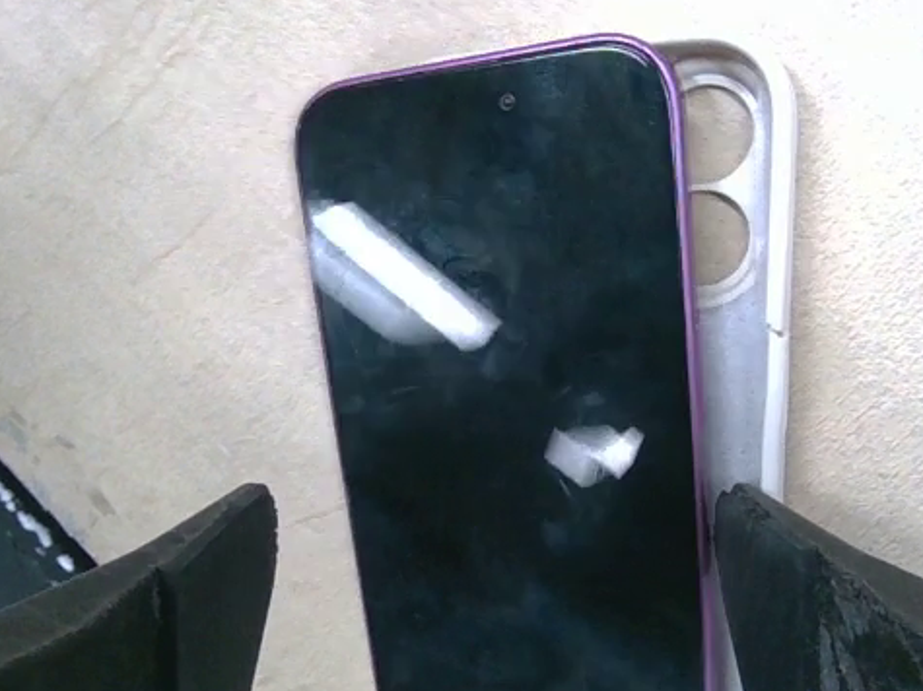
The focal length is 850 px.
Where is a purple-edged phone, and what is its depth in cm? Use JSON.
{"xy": [492, 164], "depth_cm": 14.2}
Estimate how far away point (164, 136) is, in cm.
19.2
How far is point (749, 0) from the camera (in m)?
0.138
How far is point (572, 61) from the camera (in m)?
0.133
